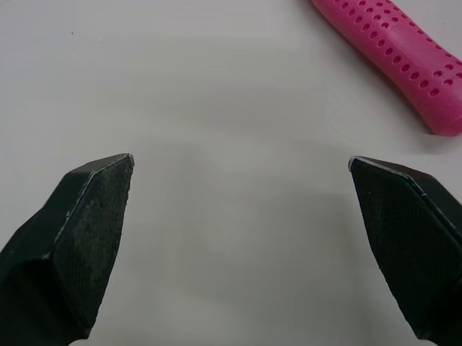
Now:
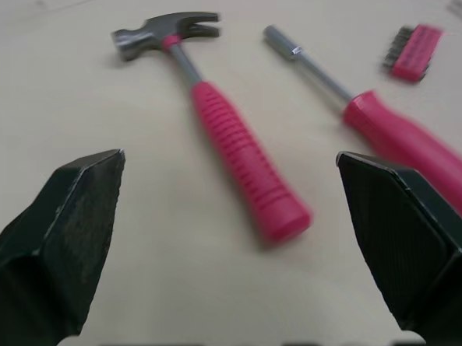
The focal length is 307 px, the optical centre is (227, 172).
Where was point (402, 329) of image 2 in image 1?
on the gripper
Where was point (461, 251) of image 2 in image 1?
on the gripper
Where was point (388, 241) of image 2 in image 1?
on the gripper
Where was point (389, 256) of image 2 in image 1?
on the gripper
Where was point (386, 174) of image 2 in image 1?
on the gripper
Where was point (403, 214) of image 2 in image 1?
on the gripper
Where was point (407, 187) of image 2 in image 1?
on the gripper
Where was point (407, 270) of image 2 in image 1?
on the gripper
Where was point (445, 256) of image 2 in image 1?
on the gripper
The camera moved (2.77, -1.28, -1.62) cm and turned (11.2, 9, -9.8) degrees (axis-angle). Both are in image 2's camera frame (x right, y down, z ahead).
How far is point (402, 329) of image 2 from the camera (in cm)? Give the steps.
Match in image 1: it moves with the camera, so can't triangulate
Depth ≈ 6.8 cm
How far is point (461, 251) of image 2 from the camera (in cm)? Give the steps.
Match in image 1: it moves with the camera, so can't triangulate
Depth ≈ 5.4 cm
